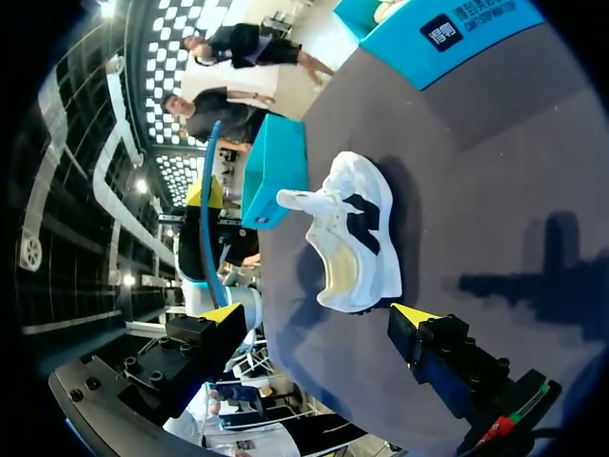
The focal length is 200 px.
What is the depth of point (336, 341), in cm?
41.8
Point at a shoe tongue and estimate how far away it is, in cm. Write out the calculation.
Pixel: (318, 204)
Opposite edges: (277, 200), (334, 205)
Size in pixels = √((334 - 277)² + (205 - 200)²) = 57 px
Actual size ≈ 8.4 cm
Depth = focal length · actual size / size in pixels = 200 · 8.4 / 57 = 29.5 cm
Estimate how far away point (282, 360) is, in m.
0.722
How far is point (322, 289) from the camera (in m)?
0.486
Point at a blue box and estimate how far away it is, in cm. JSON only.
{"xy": [276, 167], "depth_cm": 54.5}
